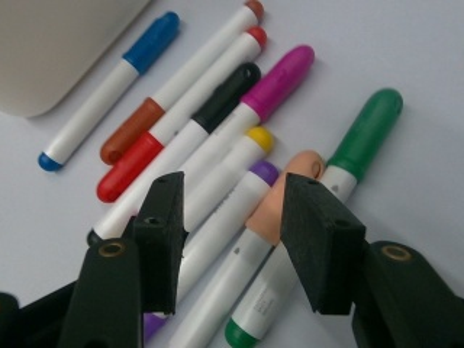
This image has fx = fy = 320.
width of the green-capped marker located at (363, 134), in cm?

Approximately 1.5 cm.

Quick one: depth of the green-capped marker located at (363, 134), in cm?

About 14.3 cm.

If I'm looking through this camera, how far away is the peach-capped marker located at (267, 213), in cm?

Its depth is about 14.6 cm.

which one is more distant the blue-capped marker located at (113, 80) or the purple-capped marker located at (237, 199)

The blue-capped marker, I'd say.

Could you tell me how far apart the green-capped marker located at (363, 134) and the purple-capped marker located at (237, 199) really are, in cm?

I get 6.5 cm.

